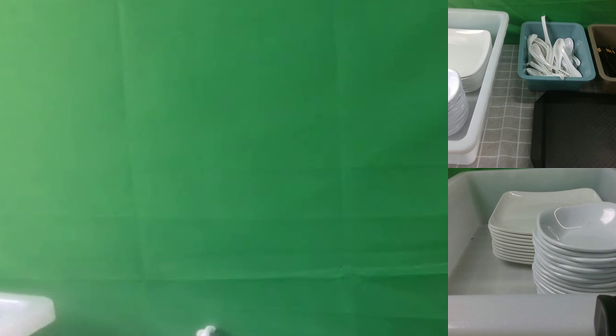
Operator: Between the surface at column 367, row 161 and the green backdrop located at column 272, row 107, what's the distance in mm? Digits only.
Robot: 87
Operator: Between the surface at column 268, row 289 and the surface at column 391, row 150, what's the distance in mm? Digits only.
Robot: 165
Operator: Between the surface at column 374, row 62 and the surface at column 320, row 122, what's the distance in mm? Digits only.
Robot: 65
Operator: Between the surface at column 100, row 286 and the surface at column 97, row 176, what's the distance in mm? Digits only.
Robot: 102
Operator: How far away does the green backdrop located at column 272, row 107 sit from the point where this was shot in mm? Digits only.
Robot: 657
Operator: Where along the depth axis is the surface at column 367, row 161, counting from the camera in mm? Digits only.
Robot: 643
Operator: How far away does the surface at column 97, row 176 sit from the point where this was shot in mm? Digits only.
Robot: 723
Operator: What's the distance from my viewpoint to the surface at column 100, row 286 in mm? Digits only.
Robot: 750
